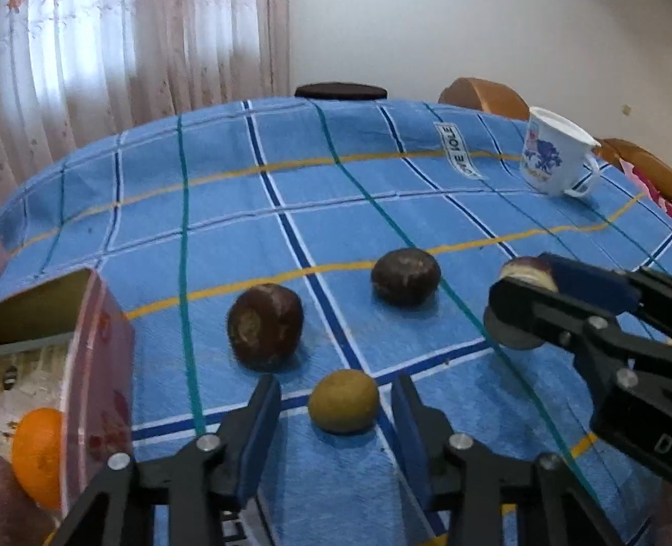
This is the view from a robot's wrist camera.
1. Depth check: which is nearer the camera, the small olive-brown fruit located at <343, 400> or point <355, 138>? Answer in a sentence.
Looking at the small olive-brown fruit located at <343, 400> and point <355, 138>, the camera sits closer to the small olive-brown fruit located at <343, 400>.
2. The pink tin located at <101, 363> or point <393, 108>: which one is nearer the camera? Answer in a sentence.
Between the pink tin located at <101, 363> and point <393, 108>, the one more in the foreground is the pink tin located at <101, 363>.
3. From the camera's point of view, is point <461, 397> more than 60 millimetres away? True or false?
True.
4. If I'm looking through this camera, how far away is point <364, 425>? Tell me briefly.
Point <364, 425> appears at a camera distance of 114 millimetres.
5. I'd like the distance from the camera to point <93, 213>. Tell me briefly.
The depth at point <93, 213> is 246 millimetres.
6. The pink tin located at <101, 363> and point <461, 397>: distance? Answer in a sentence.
In the real scene, the pink tin located at <101, 363> and point <461, 397> are separated by 168 millimetres, point to point.
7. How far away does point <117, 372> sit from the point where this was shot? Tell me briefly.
The camera's distance to point <117, 372> comes out to 117 millimetres.
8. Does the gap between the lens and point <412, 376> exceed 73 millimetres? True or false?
True.
